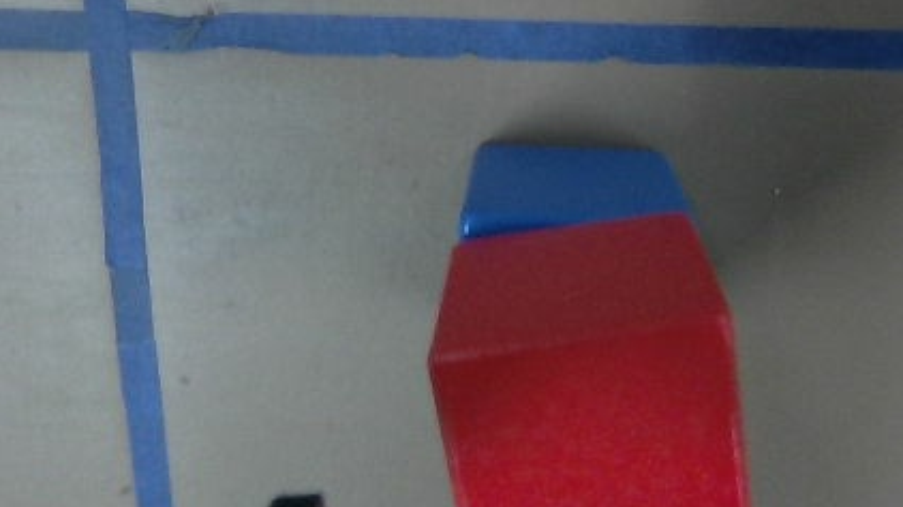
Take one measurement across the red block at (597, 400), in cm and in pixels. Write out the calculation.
Actual size ≈ 4.7 cm
Edge pixels: (441, 421), (734, 383)
Size in pixels = √((734 - 441)² + (421 - 383)²) = 295 px
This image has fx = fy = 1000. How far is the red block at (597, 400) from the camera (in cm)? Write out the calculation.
Distance = focal length × actual size / size in pixels = 1000 × 4.7 / 295 = 15.9 cm
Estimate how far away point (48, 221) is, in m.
0.253
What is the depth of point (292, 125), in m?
0.246
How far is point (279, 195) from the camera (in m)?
0.252
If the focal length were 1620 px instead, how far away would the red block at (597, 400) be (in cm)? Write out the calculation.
Distance = focal length × actual size / size in pixels = 1620 × 4.7 / 295 = 25.8 cm
